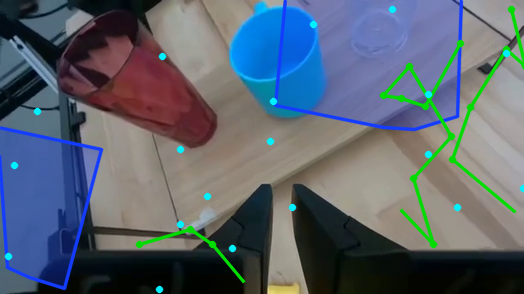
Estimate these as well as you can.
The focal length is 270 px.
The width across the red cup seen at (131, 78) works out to eight centimetres.
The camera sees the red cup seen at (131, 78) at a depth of twenty-three centimetres.
